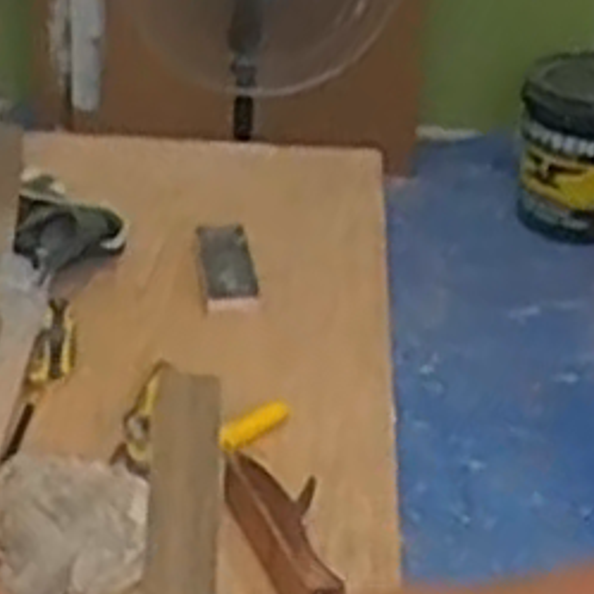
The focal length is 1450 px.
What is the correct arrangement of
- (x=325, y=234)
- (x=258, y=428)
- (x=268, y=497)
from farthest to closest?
1. (x=325, y=234)
2. (x=258, y=428)
3. (x=268, y=497)

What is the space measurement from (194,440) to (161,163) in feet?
3.774

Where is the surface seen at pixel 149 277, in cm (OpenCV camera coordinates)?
(-15.4, -2.0, 151.0)

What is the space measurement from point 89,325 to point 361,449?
32.5 centimetres

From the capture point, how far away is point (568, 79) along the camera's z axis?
281.4cm

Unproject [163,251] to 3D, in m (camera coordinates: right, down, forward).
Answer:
(-0.143, -0.048, 1.561)

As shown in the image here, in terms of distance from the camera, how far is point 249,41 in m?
2.309

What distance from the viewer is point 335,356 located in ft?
4.639

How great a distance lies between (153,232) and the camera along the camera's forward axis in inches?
62.47

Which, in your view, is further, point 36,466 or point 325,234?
point 325,234

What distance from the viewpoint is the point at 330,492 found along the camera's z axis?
1.227m

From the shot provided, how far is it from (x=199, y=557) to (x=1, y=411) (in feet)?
2.594

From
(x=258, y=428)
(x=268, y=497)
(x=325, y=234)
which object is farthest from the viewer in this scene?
(x=325, y=234)

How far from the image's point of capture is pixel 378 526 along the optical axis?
1.183 meters

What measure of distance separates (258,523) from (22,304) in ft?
1.324

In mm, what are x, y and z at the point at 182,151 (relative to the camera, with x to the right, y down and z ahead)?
(-140, -175, 1776)

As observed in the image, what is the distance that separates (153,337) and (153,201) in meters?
0.262

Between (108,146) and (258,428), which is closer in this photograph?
(258,428)

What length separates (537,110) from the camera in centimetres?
279.4

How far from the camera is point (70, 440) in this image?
51.12 inches

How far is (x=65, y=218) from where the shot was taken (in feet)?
4.979

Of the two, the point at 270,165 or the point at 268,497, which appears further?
the point at 270,165

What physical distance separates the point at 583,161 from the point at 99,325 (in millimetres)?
1477
